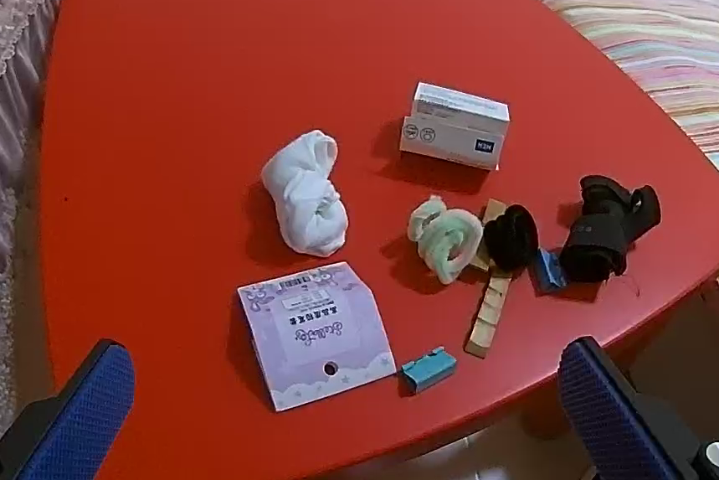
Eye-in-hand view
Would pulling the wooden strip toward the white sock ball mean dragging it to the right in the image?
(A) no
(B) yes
A
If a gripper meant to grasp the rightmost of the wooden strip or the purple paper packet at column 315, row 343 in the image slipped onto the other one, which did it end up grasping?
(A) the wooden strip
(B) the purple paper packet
B
